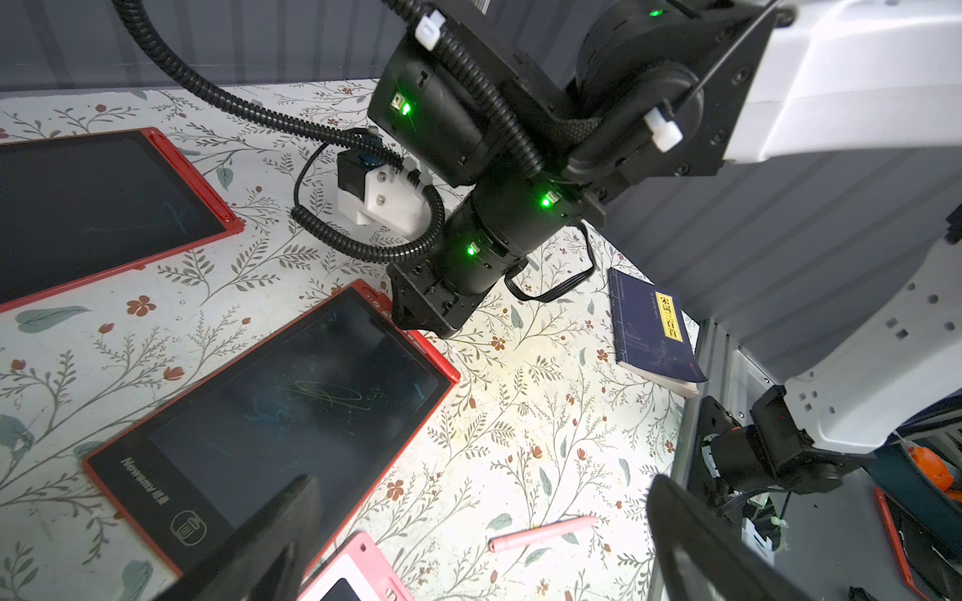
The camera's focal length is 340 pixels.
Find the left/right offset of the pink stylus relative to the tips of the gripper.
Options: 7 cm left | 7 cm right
7 cm right
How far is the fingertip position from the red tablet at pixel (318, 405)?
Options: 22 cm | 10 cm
22 cm
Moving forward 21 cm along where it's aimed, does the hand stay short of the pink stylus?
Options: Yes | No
No
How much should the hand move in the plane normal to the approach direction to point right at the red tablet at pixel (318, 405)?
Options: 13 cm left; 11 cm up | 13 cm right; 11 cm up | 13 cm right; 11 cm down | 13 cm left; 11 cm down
13 cm left; 11 cm down
